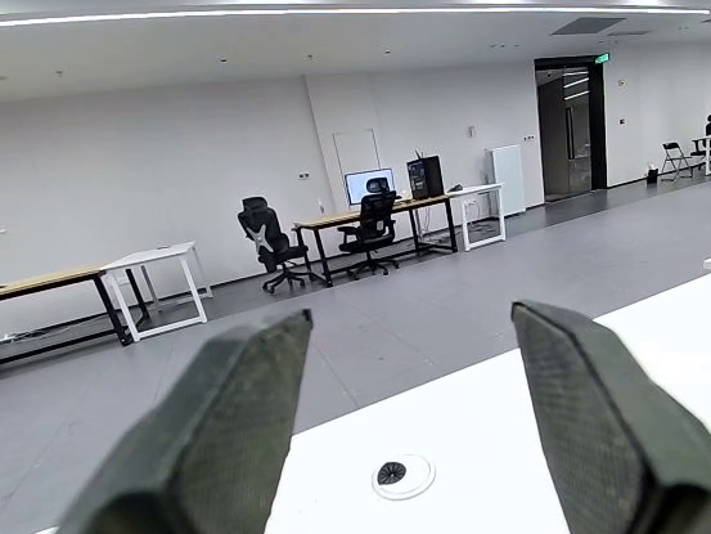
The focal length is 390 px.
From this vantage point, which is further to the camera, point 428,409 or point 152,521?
point 428,409

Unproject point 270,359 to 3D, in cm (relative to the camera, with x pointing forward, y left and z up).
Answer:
(7.7, 1.7, -1.8)

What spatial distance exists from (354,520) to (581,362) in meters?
0.318

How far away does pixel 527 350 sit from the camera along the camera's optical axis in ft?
0.277

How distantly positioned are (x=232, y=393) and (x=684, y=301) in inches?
29.06

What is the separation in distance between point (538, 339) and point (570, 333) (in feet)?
0.037

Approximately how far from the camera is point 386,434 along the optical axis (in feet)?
1.337

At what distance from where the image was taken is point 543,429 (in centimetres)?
7.9

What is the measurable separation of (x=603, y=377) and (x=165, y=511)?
0.066 m

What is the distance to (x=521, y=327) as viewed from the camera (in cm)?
8.7

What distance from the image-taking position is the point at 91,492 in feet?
0.161

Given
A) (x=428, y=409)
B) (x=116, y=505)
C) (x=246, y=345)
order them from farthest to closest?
(x=428, y=409), (x=246, y=345), (x=116, y=505)

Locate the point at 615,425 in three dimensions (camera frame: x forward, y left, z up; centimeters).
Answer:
(5.3, -3.8, -2.3)

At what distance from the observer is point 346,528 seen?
0.304 m

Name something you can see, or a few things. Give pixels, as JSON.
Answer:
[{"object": "doorway", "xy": [563, 126]}, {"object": "green sign", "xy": [601, 58]}]

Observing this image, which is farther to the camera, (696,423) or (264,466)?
(264,466)

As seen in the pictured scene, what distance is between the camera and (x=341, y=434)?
0.420 metres

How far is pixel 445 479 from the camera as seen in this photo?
333mm
